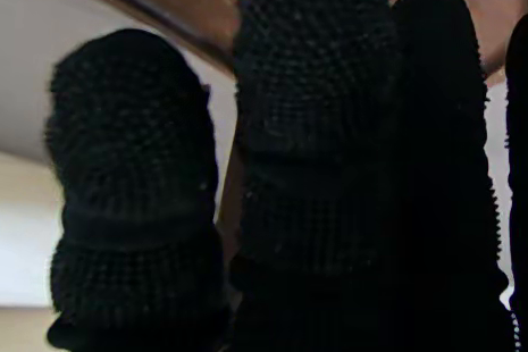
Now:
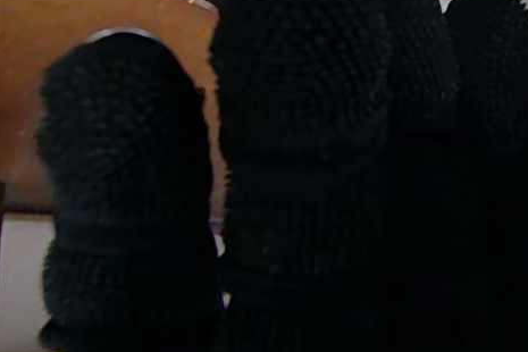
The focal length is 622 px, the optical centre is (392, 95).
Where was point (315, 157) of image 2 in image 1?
on the gripper
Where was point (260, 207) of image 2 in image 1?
on the gripper
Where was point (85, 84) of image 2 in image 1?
on the gripper
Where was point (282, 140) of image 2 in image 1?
on the gripper
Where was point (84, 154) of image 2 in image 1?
on the gripper
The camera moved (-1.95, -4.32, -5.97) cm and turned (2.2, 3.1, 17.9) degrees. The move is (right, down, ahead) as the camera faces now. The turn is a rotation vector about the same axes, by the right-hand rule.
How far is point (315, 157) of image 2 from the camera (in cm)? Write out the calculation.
Same point in image 1: it moves with the camera, so can't triangulate
Estimated depth: about 8.2 cm
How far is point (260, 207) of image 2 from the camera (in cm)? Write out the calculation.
Same point in image 1: it moves with the camera, so can't triangulate
Estimated depth: about 8.4 cm
